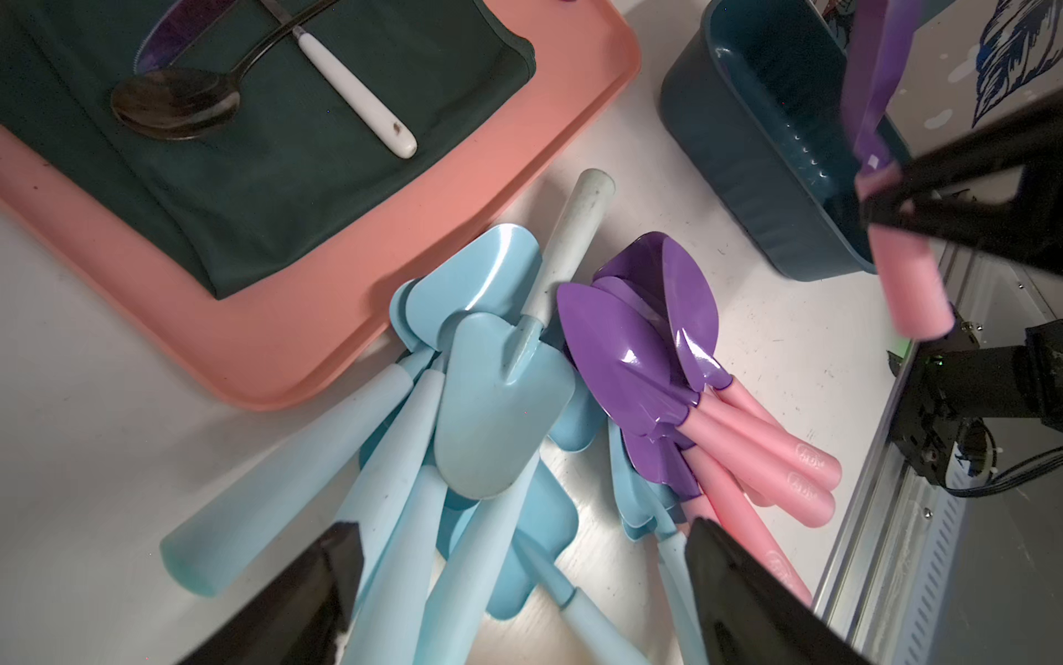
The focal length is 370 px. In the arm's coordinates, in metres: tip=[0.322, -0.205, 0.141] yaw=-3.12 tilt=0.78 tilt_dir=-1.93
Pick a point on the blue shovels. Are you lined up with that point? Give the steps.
Blue shovels: at (494, 415)
Spot straight below the gripper: (462, 487)
Offset right in the image ≈ 0.019 m
Offset up in the image ≈ 0.031 m
Image right, in the arm's axes = (cos(yaw), sin(yaw)) = (cos(-3.12), sin(-3.12)) = (-1.000, -0.022)
Image up, in the arm's axes = (-sin(yaw), cos(yaw)) = (0.022, -1.000)
Move = offset right × image right + offset up × image up = 0.019 × (-1.000, -0.022) + 0.031 × (0.022, -1.000) = (-0.018, -0.031) m
Target = tip + move = (0.322, -0.205) + (-0.018, -0.031) = (0.304, -0.236) m
Length of the move = √((-0.018)² + (-0.031)²) = 0.036 m
Lined up (within 0.02 m)? 0.036 ≥ 0.02, so no
